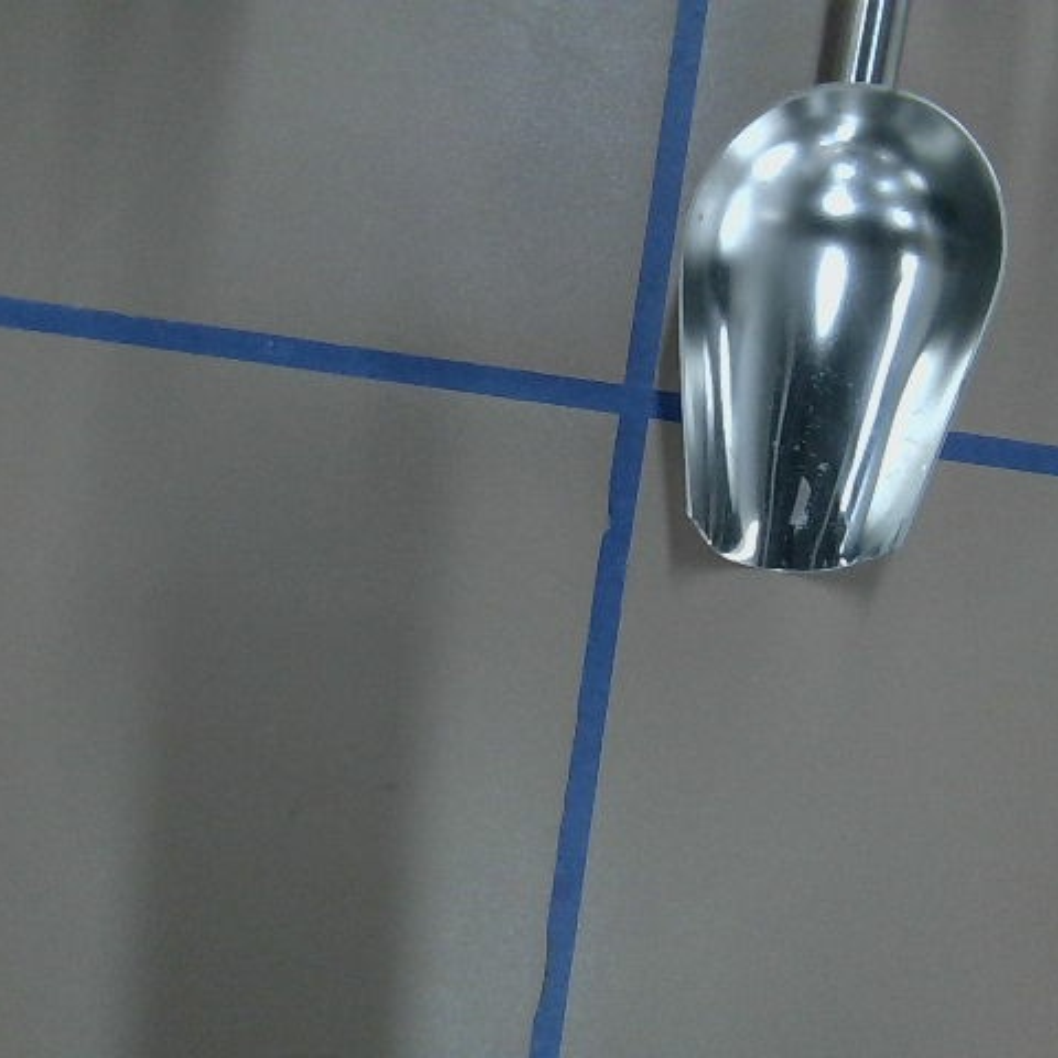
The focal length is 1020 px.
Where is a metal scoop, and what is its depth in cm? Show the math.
Pixel: (847, 232)
Edges: (682, 285), (997, 285)
Size in pixels = 997 - 682 = 315 px
Physical size: about 9.4 cm
Distance = focal length * physical size / size in pixels = 1020 * 9.4 / 315 = 30.4 cm
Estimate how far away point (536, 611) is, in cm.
34.0
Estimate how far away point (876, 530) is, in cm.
31.8
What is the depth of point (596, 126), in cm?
34.4
